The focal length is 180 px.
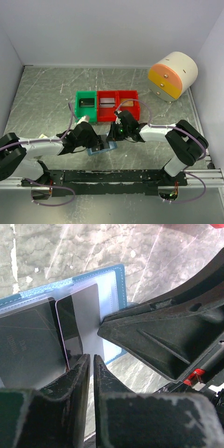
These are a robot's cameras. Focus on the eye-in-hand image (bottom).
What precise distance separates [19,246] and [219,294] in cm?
13.1

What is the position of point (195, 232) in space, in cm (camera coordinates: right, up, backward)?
(11.6, 14.5, -26.3)

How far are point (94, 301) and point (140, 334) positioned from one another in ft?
0.171

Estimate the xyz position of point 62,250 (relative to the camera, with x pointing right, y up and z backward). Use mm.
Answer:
(-37, 64, -134)

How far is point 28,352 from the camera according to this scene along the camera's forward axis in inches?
5.11

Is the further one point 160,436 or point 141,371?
point 141,371

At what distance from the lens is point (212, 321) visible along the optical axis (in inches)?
5.18

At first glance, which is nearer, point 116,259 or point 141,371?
point 116,259

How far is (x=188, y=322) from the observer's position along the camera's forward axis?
0.142 m

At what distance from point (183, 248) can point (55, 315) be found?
0.689 ft

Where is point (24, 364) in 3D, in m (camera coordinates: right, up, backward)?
(-0.064, -0.021, -0.131)

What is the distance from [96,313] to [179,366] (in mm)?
88

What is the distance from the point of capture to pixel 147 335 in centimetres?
15.4

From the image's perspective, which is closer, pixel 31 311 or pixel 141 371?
pixel 31 311

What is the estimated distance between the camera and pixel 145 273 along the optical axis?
0.700 ft

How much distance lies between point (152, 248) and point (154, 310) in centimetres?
8.7

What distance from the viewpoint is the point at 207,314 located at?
0.416ft

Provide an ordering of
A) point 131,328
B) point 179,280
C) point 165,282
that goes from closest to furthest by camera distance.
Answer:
point 131,328, point 165,282, point 179,280

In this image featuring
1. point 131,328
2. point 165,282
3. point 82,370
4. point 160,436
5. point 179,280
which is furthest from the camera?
point 179,280

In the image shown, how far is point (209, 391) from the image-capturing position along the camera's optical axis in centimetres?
40.3

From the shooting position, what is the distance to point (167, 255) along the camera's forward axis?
23.3 centimetres

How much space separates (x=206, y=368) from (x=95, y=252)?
0.132 m

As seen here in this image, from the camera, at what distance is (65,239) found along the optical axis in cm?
13.3
